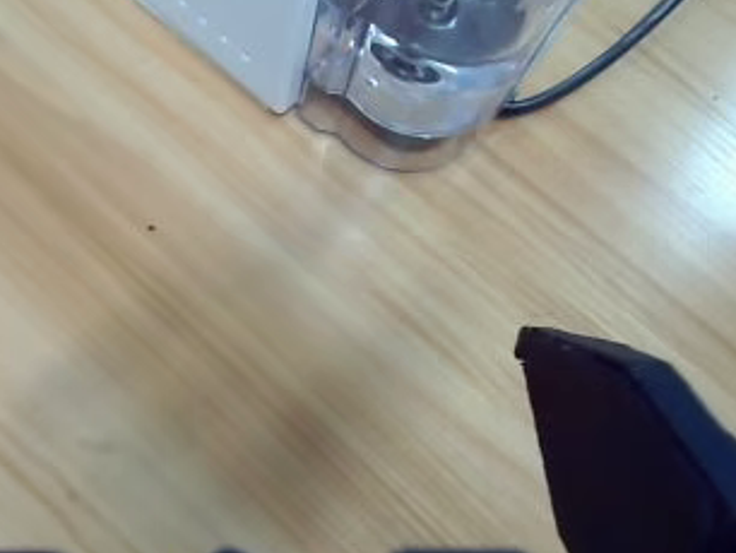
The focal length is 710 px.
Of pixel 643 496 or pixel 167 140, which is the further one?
pixel 167 140

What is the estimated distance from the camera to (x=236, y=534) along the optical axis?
24.5 centimetres

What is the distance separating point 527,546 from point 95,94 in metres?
0.252

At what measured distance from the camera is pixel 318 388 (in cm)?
27.4

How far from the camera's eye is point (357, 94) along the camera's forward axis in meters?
0.291

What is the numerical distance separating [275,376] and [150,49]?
157 millimetres

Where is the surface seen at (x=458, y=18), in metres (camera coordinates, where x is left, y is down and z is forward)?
(-0.026, -0.079, 0.246)

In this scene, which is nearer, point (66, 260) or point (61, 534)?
point (61, 534)

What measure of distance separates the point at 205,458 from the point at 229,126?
14.3cm

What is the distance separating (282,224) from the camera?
0.299m

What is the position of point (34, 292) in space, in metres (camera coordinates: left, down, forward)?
(0.129, 0.004, 0.264)

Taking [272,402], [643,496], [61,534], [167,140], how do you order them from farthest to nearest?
1. [167,140]
2. [272,402]
3. [61,534]
4. [643,496]

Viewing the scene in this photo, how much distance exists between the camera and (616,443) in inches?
3.85

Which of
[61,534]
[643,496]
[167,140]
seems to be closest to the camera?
[643,496]

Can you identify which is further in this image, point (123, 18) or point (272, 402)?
point (123, 18)

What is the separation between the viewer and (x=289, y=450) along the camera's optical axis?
10.33 inches

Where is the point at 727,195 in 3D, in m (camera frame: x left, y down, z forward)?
(-0.151, -0.032, 0.349)

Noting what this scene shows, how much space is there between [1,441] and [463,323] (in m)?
0.185

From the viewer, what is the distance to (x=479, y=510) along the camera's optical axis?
27.0cm

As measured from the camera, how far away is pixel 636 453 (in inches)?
3.70

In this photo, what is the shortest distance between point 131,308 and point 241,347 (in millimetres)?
46

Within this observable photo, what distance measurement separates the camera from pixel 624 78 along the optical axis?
1.191 ft

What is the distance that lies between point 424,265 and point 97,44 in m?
0.171
